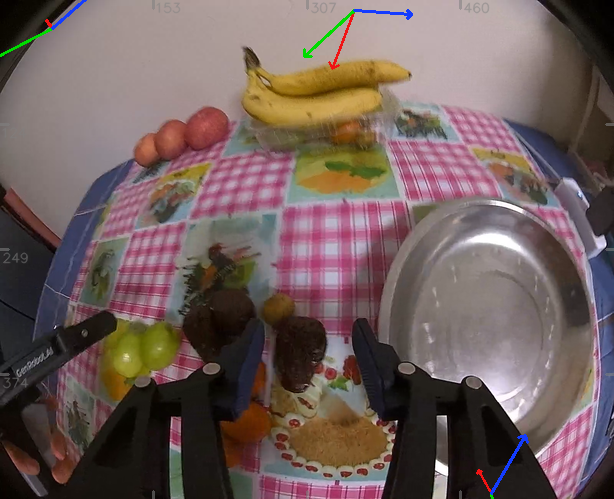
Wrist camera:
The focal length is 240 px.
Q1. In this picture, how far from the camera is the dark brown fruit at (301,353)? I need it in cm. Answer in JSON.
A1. {"value_cm": 14.7}

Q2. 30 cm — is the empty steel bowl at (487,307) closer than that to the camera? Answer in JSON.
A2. {"value": true}

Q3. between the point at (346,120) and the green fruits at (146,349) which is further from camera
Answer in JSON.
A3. {"value": "point at (346,120)"}

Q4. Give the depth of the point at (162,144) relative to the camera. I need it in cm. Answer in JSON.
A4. {"value_cm": 32.7}

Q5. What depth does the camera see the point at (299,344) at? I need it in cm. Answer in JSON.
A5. {"value_cm": 14.9}

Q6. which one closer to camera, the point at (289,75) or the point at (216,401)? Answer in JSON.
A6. {"value": "point at (216,401)"}

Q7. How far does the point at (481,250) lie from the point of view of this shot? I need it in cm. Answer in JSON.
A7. {"value_cm": 17.5}

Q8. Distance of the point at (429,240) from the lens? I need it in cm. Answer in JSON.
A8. {"value_cm": 16.8}

